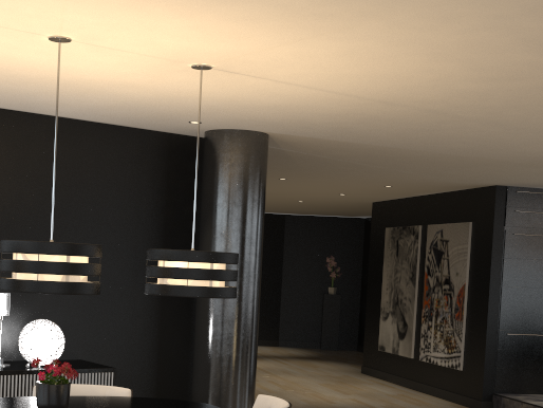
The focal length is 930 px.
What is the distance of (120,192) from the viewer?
25.8 ft

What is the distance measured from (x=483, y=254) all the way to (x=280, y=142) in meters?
4.18

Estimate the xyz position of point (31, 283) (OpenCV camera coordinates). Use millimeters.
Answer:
(-1195, 392, 4557)

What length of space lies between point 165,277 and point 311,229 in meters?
14.3

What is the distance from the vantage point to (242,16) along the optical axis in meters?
4.38

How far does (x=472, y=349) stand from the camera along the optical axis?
11687mm

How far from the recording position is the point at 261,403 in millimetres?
5758

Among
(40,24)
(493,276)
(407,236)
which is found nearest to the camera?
(40,24)

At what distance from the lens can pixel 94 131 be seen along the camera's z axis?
25.3ft

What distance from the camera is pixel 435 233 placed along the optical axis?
12.8 metres

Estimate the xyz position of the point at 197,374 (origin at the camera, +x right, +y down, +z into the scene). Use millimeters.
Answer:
(-630, 1449, 7826)

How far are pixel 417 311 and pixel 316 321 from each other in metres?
6.18

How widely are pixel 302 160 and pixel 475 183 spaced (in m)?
2.68

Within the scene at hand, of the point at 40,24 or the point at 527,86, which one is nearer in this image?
the point at 40,24

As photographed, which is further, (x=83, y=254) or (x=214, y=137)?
(x=214, y=137)

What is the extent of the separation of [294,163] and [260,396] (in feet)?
15.3

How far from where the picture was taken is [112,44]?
5.01m

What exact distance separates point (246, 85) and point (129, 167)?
2250 millimetres

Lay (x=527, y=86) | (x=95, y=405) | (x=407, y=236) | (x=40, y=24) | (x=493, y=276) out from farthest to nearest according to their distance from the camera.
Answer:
1. (x=407, y=236)
2. (x=493, y=276)
3. (x=527, y=86)
4. (x=95, y=405)
5. (x=40, y=24)

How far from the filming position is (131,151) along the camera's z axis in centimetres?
794

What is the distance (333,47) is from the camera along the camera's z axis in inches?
193

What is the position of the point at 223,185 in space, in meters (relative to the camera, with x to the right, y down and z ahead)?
(-0.40, -0.15, 7.83)

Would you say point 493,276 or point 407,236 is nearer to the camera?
point 493,276
